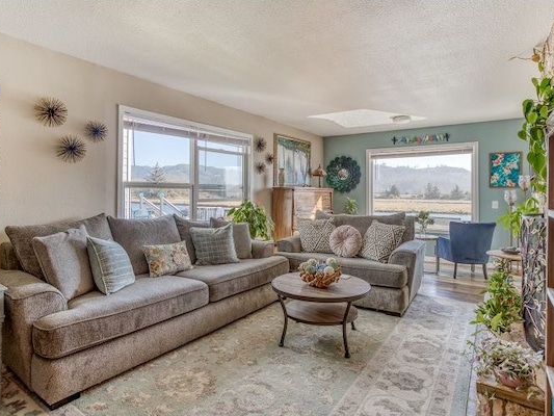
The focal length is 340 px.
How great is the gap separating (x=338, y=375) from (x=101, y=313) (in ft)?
5.21

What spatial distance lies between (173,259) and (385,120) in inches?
164

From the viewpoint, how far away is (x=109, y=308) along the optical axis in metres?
2.14

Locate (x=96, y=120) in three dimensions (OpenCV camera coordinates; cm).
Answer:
(-175, -85, 322)

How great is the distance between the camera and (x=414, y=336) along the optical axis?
2.94 meters

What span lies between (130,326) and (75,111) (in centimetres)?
207

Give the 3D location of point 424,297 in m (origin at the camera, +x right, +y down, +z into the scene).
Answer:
(1.73, 1.06, 4.03)

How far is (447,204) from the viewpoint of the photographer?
6.17 metres

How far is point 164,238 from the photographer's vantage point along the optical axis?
3299 millimetres

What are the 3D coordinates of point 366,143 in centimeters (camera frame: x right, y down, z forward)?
(176, -128, 675)

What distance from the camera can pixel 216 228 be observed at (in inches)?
146

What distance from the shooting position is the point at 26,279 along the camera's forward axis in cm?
222

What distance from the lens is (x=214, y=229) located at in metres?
3.62

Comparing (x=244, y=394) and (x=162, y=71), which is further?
(x=162, y=71)

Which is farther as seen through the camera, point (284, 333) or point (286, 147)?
point (286, 147)

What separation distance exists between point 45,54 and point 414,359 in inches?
152

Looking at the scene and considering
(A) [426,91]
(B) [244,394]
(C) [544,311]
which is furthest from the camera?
(A) [426,91]

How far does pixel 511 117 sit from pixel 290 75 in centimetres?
404

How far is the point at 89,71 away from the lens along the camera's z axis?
315cm

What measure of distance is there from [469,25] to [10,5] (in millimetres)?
3185

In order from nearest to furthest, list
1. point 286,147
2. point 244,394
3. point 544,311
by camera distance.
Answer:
point 544,311, point 244,394, point 286,147

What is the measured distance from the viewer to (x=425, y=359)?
253 centimetres

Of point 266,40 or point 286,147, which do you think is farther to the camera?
point 286,147
